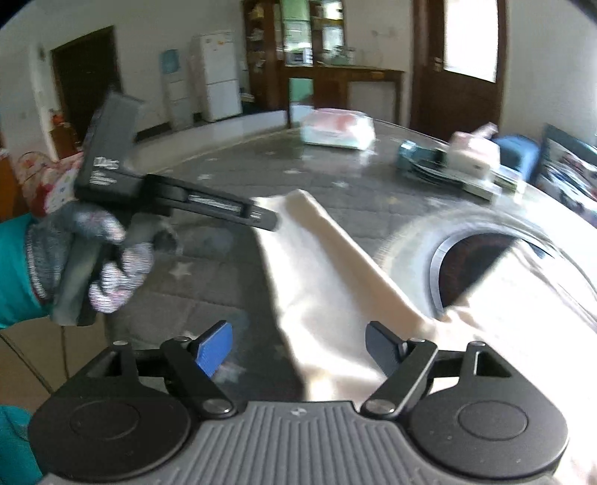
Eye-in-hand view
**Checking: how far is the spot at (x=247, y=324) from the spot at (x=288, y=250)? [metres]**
Approximately 0.089 metres

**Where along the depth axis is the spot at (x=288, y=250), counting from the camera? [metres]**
Approximately 0.272 metres

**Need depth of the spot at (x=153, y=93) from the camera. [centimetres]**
Approximately 326.5 centimetres

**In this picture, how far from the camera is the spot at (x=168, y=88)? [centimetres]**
Approximately 325.7 centimetres

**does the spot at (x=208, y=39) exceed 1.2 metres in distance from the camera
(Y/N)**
Y

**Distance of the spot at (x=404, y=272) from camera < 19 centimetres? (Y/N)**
N

